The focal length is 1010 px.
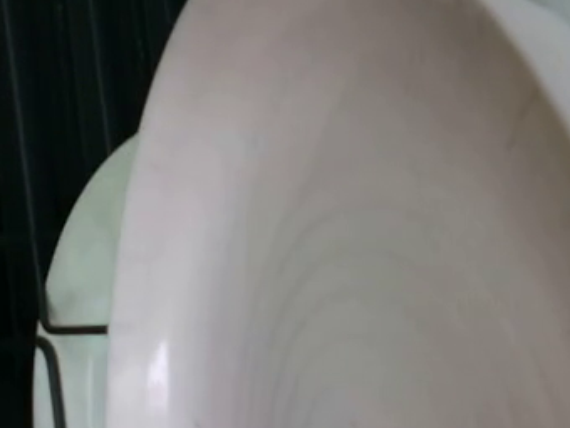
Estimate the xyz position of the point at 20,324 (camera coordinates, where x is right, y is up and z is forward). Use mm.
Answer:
(-90, -38, 344)

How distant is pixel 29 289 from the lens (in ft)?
1.137

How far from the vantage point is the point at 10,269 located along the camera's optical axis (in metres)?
0.344

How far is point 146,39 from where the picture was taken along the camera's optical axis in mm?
384

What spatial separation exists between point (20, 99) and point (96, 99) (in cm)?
2.8

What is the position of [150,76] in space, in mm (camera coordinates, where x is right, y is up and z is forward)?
(-50, 51, 383)

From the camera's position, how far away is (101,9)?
374 mm

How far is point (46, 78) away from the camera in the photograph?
1.178 ft

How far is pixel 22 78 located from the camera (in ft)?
1.161

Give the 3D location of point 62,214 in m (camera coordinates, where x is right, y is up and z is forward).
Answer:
(-0.078, 0.000, 0.356)

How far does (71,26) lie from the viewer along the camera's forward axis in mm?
367

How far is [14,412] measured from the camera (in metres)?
0.339

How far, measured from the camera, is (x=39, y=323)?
1.115 ft
